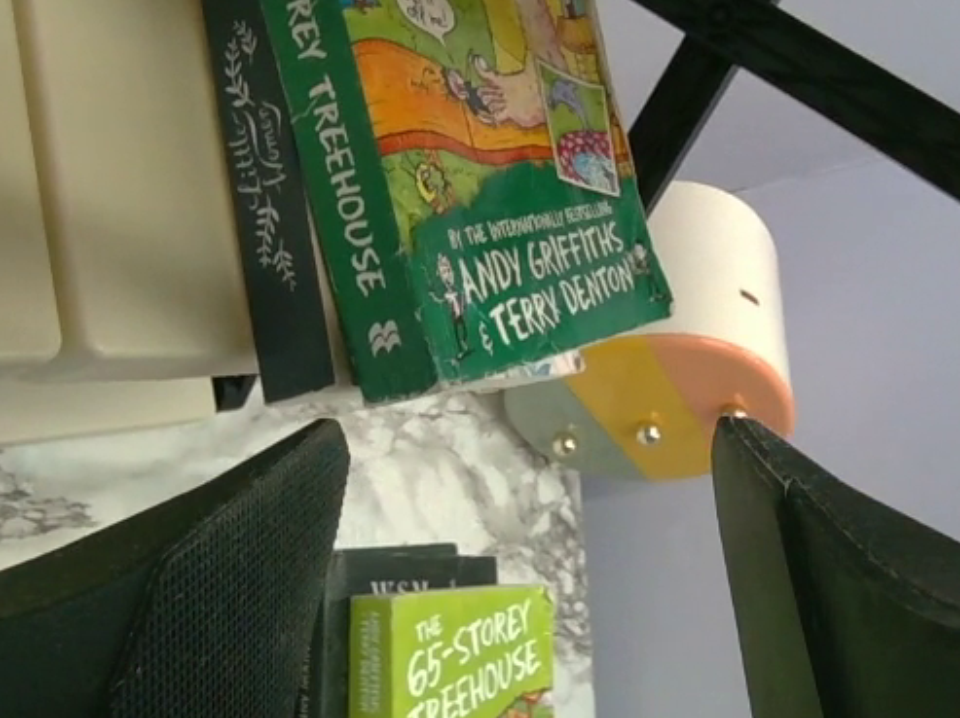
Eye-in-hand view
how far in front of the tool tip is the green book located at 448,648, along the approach 5.2 centimeters.
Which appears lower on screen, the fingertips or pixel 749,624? Pixel 749,624.
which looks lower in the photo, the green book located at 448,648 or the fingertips The green book located at 448,648.
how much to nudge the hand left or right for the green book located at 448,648 Left: 4.6 centimeters.
